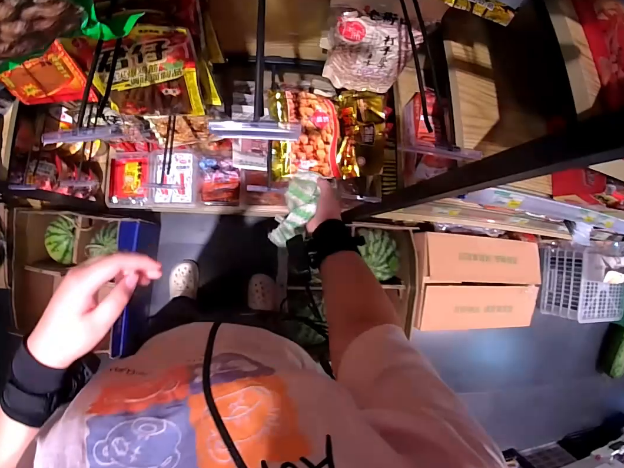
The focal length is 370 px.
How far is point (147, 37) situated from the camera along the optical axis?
1.153ft

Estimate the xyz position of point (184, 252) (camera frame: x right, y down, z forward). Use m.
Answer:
(-0.487, 0.068, 1.341)

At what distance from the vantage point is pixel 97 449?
18.7 cm

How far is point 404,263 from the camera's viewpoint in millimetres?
1304

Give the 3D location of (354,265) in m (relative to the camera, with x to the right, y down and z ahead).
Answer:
(0.058, 0.042, 0.495)

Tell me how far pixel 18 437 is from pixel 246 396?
239 millimetres

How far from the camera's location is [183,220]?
1335 millimetres

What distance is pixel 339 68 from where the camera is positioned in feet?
1.904

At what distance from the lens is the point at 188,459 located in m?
0.188

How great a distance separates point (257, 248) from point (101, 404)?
3.800ft

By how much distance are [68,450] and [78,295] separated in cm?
13.0

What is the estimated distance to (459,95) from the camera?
19.15 inches

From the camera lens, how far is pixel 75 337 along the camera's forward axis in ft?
0.817

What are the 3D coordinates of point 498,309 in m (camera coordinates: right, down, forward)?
(0.723, 0.261, 1.229)

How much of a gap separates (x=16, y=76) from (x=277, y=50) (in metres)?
0.508

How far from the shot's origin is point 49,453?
0.575ft

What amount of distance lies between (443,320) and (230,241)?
0.850 meters
